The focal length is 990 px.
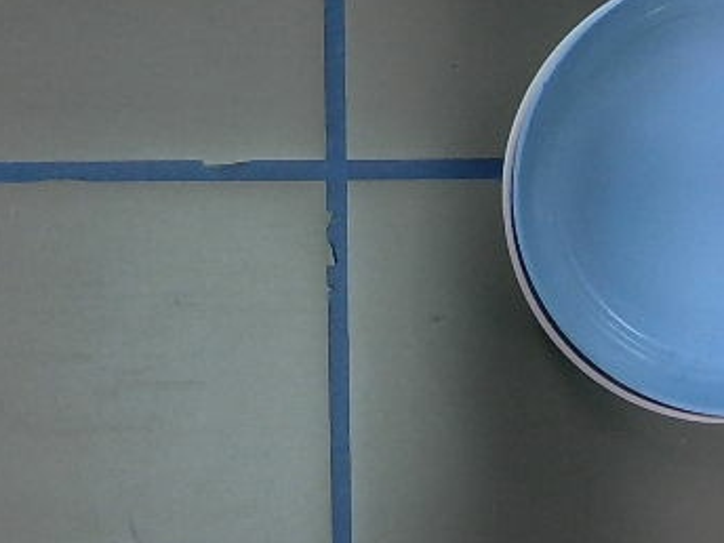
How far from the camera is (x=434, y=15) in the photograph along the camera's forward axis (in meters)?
0.456

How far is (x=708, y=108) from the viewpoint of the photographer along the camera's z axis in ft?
1.449

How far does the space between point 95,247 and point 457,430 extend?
198 mm

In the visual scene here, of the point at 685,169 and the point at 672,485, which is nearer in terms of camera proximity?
the point at 685,169

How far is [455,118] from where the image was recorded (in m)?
0.464

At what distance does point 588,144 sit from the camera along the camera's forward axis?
1.472ft

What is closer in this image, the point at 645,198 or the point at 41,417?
the point at 645,198

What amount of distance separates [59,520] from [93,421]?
0.181 ft

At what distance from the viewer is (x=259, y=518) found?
1.657 ft

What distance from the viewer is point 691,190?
45.0 cm

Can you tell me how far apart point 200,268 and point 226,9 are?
0.124 m

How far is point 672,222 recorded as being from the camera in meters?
0.453

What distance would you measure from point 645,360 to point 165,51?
0.270 metres

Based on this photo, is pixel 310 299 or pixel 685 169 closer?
pixel 685 169

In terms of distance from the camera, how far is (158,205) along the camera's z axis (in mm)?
482

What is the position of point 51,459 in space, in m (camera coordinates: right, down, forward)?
(-0.154, 0.093, 0.509)

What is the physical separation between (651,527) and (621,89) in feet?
0.715

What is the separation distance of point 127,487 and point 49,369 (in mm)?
70

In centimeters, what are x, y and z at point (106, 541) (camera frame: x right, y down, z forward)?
(-12.8, 13.6, 51.5)

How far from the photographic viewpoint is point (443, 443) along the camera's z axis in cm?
49.0

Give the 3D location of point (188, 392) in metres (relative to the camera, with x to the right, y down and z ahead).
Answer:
(-0.085, 0.059, 0.497)
